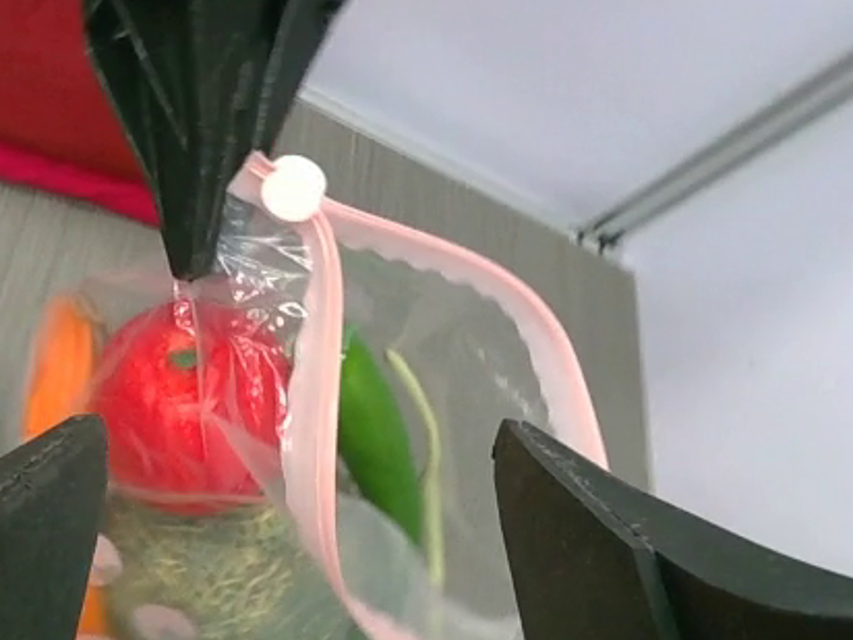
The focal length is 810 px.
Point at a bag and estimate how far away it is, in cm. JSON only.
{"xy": [305, 402], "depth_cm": 21.3}
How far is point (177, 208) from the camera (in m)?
0.231
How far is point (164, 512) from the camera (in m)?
0.268
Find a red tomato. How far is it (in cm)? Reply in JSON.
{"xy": [195, 371], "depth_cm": 25.2}
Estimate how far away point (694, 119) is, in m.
0.735
